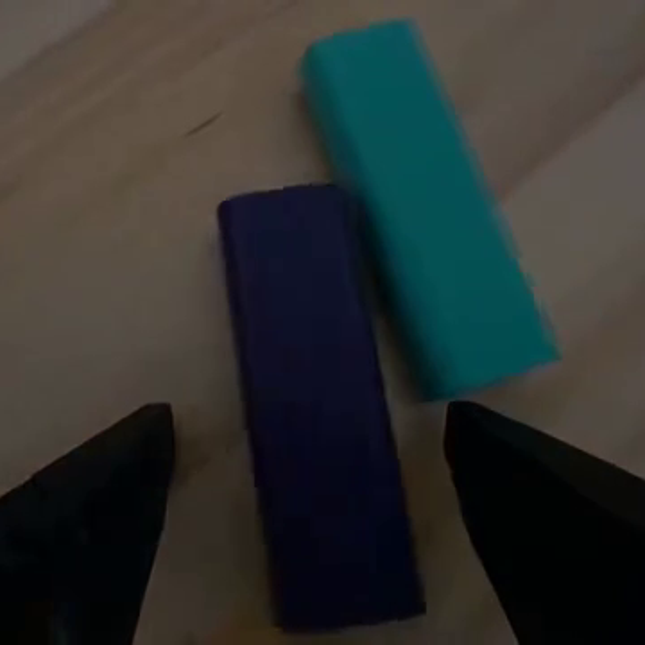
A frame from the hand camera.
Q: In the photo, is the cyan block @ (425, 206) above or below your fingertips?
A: above
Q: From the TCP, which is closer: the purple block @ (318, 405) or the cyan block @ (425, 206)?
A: the purple block
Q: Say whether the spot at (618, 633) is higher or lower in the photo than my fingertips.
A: lower
